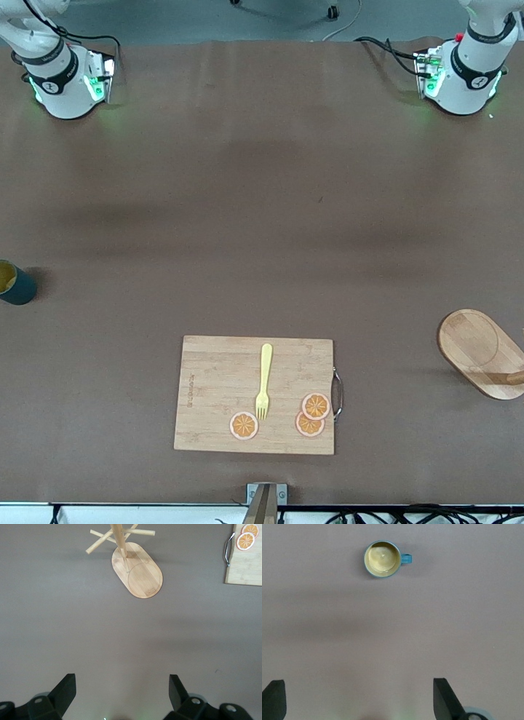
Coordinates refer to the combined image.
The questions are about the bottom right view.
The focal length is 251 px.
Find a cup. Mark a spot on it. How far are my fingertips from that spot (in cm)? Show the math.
Where the fingertips would meet: pixel (359, 683), depth ≈ 16.4 cm
Cup: pixel (382, 560), depth ≈ 61.9 cm
Forward = object depth − fingertip depth = 61.9 − 16.4 = 45.5 cm
Right of the fingertips ≈ 2.7 cm
Down from the fingertips ≈ -14.0 cm
Total distance = √(forward² + right² + down²) = √(45.5² + 2.7² + (-14.0)²) = 47.7 cm
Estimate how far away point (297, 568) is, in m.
0.638
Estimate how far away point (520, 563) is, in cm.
61.5
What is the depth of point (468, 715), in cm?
10.8
